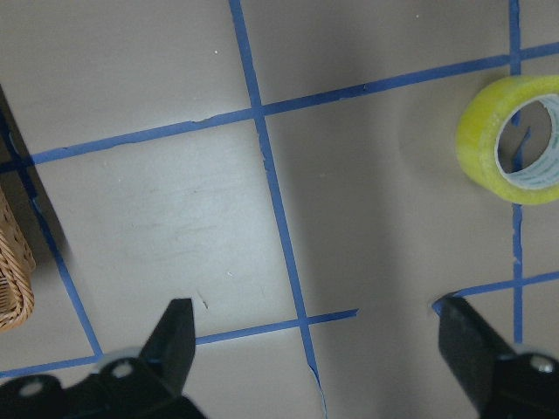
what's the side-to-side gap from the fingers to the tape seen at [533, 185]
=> Right: 201 millimeters
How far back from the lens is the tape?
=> About 359 millimeters
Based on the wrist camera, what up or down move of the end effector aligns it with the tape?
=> Up: 16 millimeters
